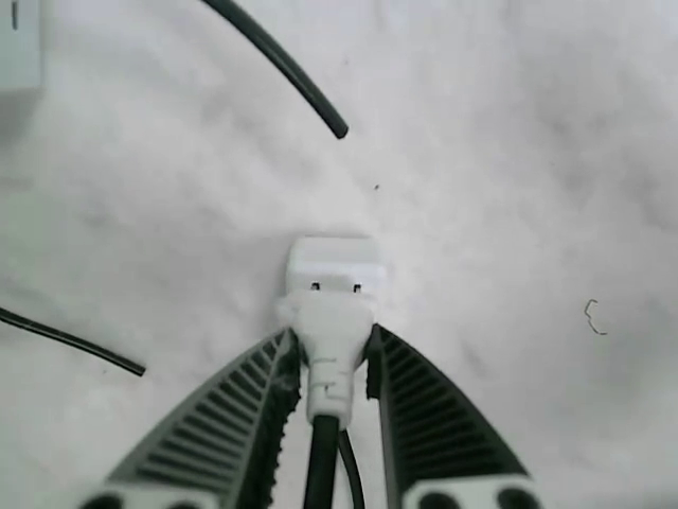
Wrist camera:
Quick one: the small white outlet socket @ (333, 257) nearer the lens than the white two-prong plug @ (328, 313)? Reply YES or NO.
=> NO.
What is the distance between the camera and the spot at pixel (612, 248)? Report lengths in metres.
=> The spot at pixel (612, 248) sits 0.151 m from the camera.
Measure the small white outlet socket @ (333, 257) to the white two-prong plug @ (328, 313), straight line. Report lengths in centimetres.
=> Taking depth into account, the small white outlet socket @ (333, 257) and the white two-prong plug @ (328, 313) are 2.6 cm apart.
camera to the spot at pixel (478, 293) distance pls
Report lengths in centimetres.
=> The spot at pixel (478, 293) is at a depth of 16.4 cm.
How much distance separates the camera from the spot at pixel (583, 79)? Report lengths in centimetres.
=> The z-distance from the camera to the spot at pixel (583, 79) is 13.3 cm.
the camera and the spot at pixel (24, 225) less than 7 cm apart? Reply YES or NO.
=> NO.
